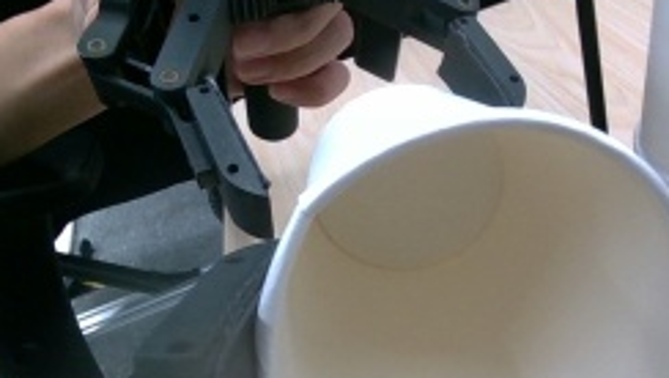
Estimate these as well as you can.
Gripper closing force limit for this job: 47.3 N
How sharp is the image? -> Somewhat soft and low in detail.
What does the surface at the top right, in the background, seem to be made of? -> It seems to be made of light wood or a wood-look material.
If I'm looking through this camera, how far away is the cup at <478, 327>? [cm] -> Roughly 14.2 cm
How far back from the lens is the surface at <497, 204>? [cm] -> Roughly 16.0 cm
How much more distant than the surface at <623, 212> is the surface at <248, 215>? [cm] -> Roughly 6.8 cm
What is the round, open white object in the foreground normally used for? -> It is normally used to hold drinks or food.
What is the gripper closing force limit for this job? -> 47.3 N
